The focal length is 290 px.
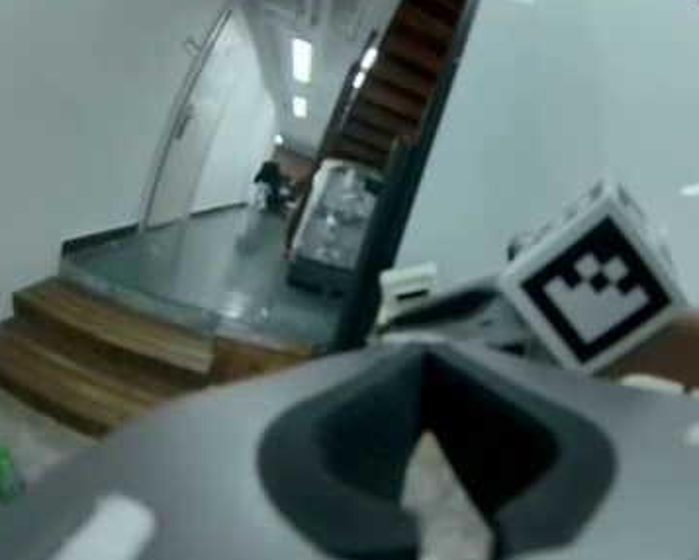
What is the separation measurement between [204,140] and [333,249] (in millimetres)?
1819

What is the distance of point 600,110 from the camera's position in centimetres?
24.3

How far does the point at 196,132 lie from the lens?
2531 millimetres

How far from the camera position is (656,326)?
8.9cm

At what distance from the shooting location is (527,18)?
22.9 centimetres

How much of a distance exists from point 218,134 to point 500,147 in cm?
351.2

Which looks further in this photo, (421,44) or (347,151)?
(347,151)

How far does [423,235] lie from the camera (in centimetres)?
30.7

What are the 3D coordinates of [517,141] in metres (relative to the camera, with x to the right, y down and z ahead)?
(0.188, -0.151, 0.270)

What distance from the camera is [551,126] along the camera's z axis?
0.260 m

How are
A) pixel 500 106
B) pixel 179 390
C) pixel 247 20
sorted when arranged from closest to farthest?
pixel 500 106, pixel 179 390, pixel 247 20

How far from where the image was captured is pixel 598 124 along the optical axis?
0.814 ft

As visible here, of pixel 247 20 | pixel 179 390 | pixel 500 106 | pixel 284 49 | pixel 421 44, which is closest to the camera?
pixel 500 106

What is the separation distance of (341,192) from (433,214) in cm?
220.9

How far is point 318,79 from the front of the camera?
322.0 cm

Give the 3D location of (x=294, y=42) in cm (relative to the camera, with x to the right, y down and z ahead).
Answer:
(-75.6, -254.5, 263.3)

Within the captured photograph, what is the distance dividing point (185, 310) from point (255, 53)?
10.146 ft

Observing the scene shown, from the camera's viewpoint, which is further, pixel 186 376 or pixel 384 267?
pixel 186 376

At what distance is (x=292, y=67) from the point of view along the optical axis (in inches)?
126.24

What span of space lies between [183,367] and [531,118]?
4.838 ft

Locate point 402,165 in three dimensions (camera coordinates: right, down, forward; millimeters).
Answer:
(52, -118, 287)

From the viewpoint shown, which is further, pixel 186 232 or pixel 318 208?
pixel 186 232

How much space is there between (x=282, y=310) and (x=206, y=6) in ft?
7.417
